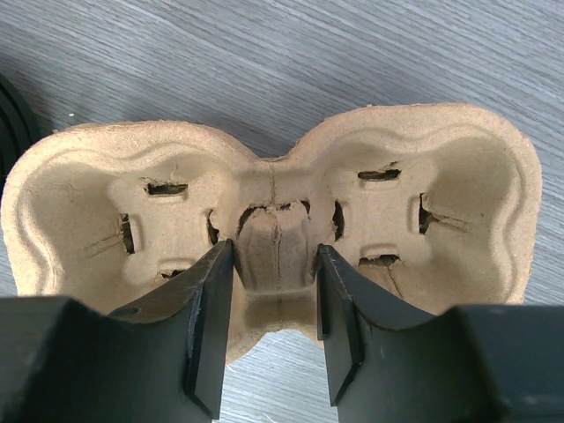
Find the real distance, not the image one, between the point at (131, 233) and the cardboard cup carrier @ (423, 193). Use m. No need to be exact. About 0.15 metres apart.
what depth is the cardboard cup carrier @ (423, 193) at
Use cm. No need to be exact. I'd estimate 17 centimetres.
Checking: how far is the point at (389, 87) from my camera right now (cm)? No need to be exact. Roughly 19 centimetres from the viewpoint.
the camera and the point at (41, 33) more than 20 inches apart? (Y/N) N
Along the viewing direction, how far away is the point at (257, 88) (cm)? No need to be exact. About 19 centimetres from the camera.
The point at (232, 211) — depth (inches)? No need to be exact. Looks like 5 inches.
